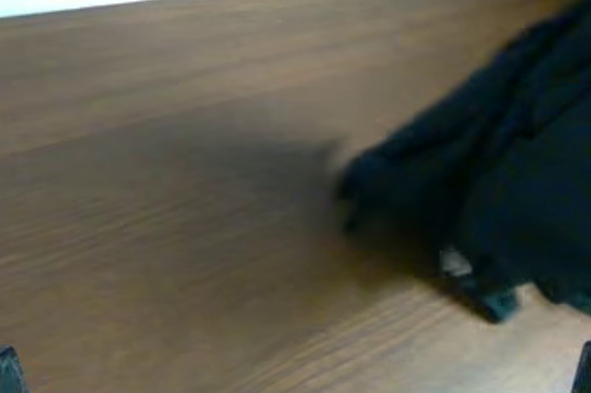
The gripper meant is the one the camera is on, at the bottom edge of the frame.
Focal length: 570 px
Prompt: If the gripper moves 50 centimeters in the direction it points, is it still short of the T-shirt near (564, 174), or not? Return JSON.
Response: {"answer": false}

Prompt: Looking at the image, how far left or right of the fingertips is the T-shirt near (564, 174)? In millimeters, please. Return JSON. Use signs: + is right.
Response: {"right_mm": 162}

